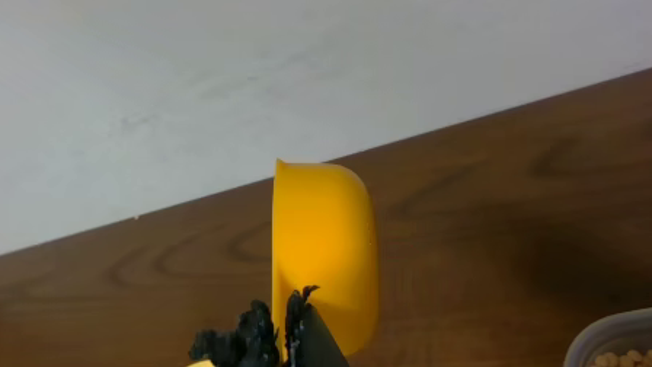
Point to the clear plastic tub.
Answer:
(574,364)

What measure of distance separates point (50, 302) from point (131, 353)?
0.216 m

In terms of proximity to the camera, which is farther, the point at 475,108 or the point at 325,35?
the point at 475,108

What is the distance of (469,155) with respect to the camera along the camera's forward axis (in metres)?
0.499

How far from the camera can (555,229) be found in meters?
0.407

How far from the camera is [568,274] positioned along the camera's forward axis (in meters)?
0.376

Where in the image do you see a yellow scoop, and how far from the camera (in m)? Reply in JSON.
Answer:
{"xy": [325, 246], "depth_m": 0.111}

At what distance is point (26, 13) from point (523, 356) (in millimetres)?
555

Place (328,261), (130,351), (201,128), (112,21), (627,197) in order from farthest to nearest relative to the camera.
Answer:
(201,128), (130,351), (112,21), (627,197), (328,261)

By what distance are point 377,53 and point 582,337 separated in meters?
0.312

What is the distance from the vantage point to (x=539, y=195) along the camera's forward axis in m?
0.435

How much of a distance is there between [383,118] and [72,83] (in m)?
0.362

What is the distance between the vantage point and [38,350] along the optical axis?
0.556 metres

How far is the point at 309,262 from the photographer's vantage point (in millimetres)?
109

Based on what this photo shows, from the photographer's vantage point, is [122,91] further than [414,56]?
Yes

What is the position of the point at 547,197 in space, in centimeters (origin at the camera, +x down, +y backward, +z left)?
(1.2, -43.1, -18.8)

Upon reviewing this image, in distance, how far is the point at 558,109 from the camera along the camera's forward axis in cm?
49.6

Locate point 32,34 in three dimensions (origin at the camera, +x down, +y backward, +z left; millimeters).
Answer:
(-164, -477, 320)

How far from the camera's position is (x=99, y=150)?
0.586m
